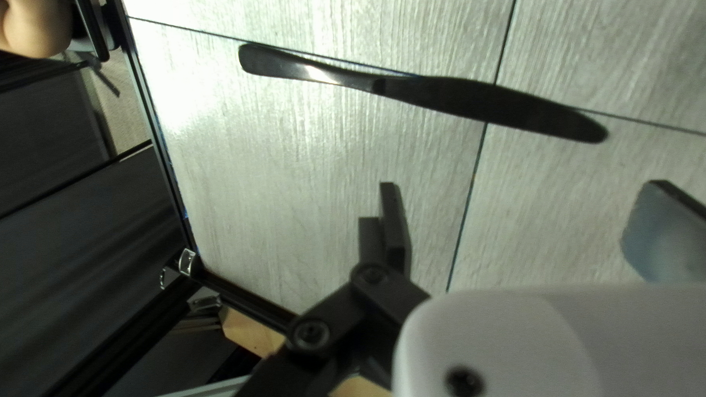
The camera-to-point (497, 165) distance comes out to 236 mm.
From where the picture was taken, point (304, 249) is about 382 mm away.
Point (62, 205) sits 1210 mm from the camera.
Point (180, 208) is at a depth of 461 mm.
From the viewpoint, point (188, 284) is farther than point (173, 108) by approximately 139 mm.
